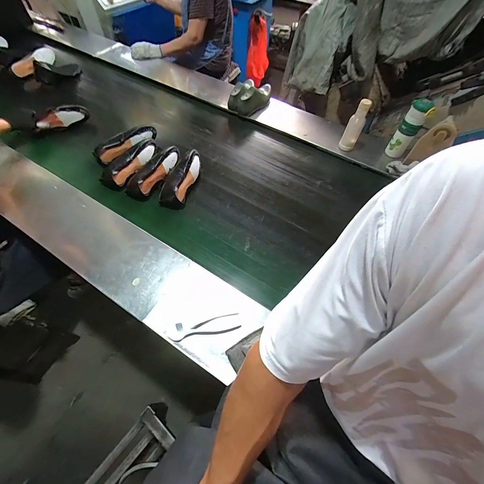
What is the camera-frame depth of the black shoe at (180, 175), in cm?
95.4
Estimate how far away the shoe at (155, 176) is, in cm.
96.3
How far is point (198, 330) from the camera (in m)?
0.656
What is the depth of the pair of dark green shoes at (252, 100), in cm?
123.1
